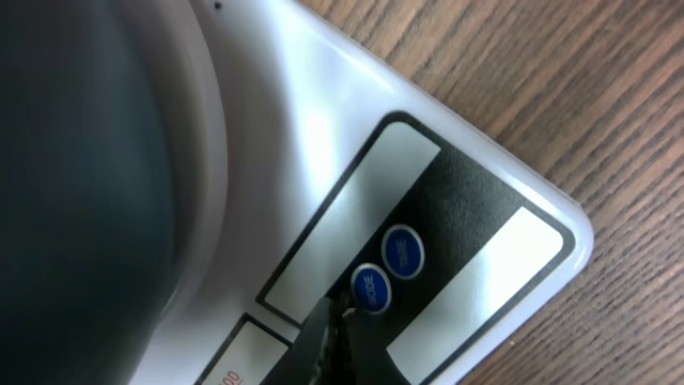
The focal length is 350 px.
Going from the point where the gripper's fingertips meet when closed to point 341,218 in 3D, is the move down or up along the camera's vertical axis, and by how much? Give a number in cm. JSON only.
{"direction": "up", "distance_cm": 2.7}

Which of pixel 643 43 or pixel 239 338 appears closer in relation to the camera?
pixel 643 43

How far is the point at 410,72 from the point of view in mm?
98

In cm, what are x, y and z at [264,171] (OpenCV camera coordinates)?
(-2.1, -0.6, 9.2)

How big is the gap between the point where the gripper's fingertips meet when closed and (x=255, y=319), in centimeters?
2.7

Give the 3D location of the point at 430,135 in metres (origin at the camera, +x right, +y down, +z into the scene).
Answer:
(0.020, -0.014, 0.081)

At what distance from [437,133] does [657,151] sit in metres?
0.06

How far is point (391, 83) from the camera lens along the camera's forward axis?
8.1 cm

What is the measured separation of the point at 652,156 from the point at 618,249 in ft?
0.08

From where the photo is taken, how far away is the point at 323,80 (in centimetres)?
8.4

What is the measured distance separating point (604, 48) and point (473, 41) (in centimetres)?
3.1

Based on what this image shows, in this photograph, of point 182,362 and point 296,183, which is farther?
point 182,362

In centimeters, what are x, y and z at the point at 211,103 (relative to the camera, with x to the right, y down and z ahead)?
(-3.4, -2.3, 8.8)

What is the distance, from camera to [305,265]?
0.10m

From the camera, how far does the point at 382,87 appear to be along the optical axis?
81 mm

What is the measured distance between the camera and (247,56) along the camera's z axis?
0.09 meters

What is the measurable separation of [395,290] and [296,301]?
0.095 ft

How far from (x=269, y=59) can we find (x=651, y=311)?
0.402 ft

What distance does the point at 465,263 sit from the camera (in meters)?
0.09

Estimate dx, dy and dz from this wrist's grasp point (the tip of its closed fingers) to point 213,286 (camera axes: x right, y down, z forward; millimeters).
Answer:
(-38, -6, 9)

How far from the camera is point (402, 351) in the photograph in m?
0.10

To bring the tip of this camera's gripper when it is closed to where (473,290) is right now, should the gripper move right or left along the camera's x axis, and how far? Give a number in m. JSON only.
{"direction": "right", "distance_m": 0.035}

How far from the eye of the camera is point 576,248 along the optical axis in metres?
0.08

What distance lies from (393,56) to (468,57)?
0.02 meters
